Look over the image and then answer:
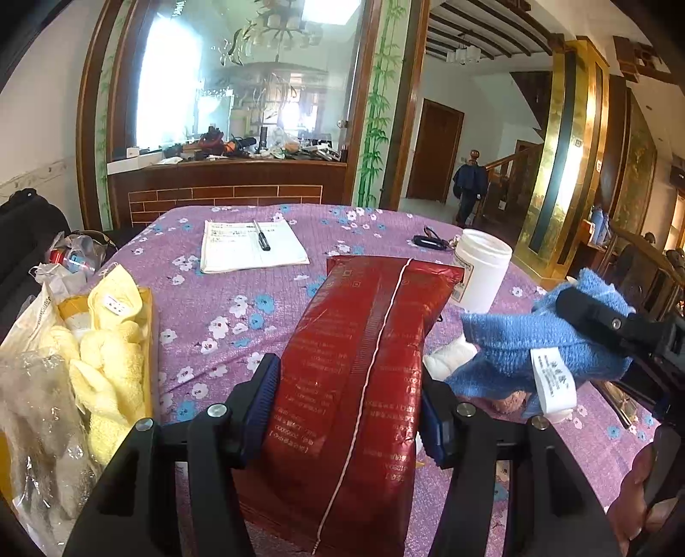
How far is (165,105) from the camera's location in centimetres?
89.0

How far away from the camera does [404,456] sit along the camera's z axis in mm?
69

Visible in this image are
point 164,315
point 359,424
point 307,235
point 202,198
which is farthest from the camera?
point 202,198

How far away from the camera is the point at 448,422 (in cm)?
6.9

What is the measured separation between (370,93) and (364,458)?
1437mm

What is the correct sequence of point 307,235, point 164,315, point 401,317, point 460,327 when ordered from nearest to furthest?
point 401,317 < point 164,315 < point 460,327 < point 307,235

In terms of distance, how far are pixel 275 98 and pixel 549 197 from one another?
2.131 meters

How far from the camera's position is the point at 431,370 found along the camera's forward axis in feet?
0.684

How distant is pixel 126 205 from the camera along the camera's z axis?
938mm

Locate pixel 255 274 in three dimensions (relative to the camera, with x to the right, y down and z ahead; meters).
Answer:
(-0.125, -0.020, 0.368)

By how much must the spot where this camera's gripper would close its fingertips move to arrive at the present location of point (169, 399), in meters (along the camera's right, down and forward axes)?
(-0.149, 0.062, 0.047)

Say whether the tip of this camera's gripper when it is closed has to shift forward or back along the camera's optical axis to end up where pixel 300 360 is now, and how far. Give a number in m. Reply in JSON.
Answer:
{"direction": "back", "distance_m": 0.029}

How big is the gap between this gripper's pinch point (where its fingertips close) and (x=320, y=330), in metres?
0.028

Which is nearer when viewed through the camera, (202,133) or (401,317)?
(401,317)

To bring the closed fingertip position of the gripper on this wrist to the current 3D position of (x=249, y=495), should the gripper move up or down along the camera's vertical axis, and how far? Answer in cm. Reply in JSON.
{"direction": "down", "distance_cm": 3.7}

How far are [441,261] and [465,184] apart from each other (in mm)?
2878

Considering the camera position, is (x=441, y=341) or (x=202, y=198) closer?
(x=441, y=341)

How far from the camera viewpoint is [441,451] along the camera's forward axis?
62 mm

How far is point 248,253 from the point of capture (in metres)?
0.416

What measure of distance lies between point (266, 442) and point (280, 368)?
0.103 feet

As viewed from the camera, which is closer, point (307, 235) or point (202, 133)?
point (307, 235)

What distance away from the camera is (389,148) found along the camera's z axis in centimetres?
124.2

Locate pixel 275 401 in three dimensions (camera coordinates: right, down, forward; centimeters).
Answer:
(-2.5, 4.3, 9.2)

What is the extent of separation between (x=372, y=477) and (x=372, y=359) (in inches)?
1.71

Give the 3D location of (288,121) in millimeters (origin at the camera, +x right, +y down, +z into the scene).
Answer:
(-258, -810, 1076)

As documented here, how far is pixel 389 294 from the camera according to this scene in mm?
117

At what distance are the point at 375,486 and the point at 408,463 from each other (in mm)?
13
